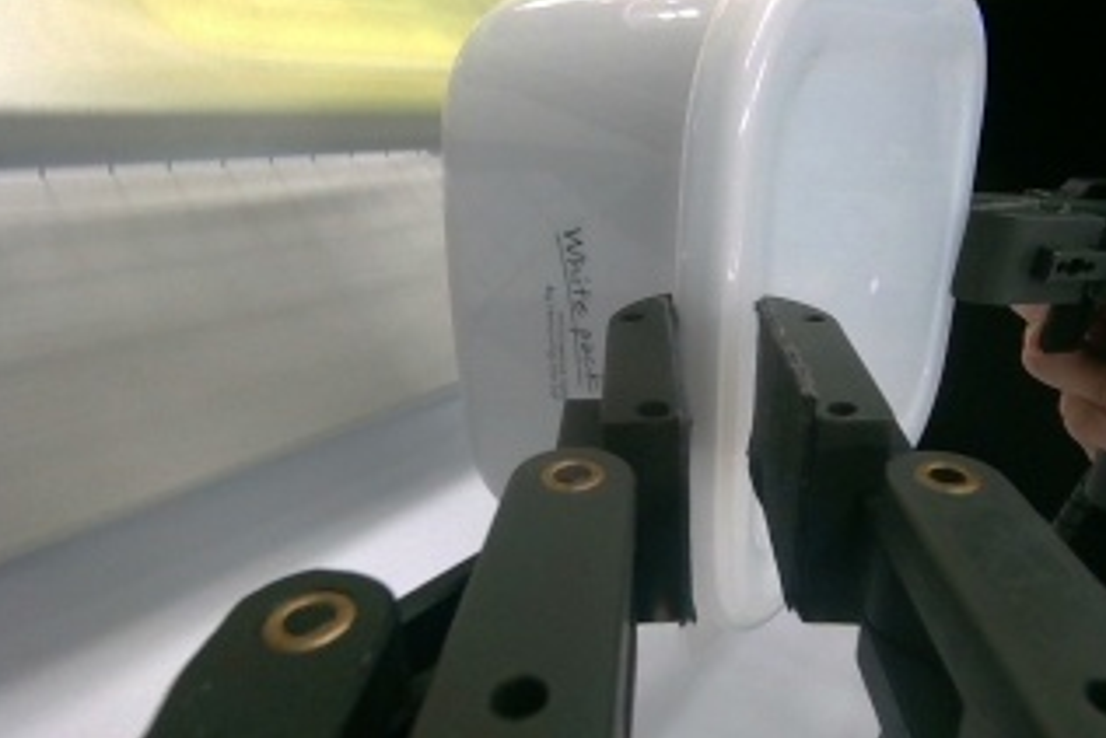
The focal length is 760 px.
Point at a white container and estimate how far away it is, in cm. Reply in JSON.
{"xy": [712, 117], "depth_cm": 11.4}
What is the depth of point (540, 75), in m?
0.15
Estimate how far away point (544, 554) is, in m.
0.06
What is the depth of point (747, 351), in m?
0.13
